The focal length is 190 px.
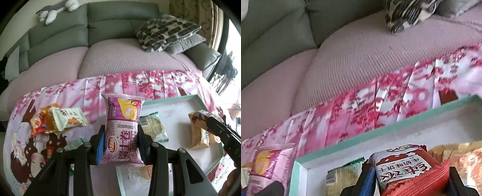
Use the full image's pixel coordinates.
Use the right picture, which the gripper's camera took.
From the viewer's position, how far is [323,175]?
0.270 metres

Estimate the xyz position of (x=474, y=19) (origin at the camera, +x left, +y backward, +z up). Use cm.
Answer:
(-28.5, -41.6, 22.1)

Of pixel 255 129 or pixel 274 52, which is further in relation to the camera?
pixel 274 52

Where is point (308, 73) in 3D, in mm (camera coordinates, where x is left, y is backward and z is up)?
(178, -617, 82)

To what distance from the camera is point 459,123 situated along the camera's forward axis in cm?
22.8

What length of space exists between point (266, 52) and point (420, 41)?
2.849ft

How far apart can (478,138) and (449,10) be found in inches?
15.84

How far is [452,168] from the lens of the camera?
0.324 feet

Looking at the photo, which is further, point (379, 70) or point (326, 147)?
point (379, 70)

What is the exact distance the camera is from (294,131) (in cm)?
39.7

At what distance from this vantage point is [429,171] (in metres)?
0.094

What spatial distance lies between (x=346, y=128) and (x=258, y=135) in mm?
321

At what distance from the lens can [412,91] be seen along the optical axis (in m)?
0.320

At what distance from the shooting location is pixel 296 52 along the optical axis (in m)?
0.961

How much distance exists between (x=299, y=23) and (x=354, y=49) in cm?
55.7

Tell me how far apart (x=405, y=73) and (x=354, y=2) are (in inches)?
24.91

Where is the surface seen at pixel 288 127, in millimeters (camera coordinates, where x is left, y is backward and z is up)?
(175, -426, -63)

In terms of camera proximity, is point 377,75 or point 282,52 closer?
point 377,75

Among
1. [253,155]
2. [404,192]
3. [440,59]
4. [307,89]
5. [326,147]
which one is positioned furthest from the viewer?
[307,89]

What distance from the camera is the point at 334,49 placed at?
2.121 feet

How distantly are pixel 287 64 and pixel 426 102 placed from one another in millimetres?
762

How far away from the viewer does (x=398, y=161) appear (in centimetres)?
11.8

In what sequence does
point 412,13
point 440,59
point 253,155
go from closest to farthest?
point 440,59 < point 253,155 < point 412,13
